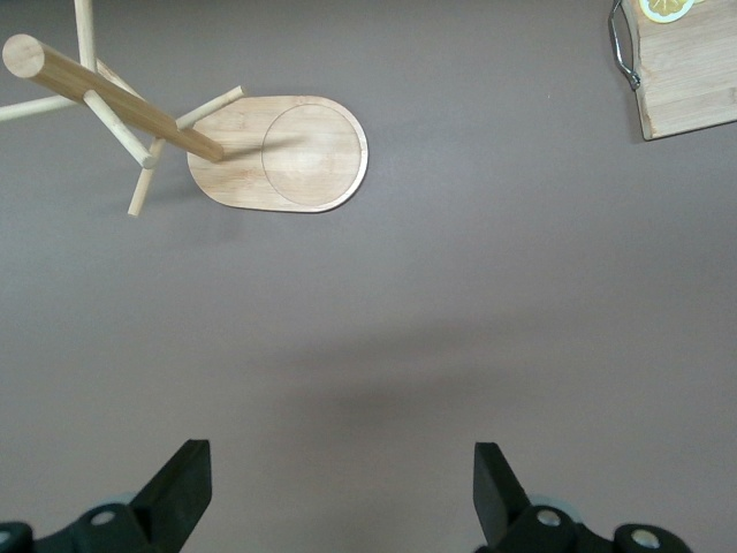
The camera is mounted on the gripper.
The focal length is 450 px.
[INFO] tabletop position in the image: (x=460, y=346)
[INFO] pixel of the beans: can't see any beans
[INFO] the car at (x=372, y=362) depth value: not in this picture
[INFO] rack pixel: (x=276, y=152)
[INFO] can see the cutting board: yes
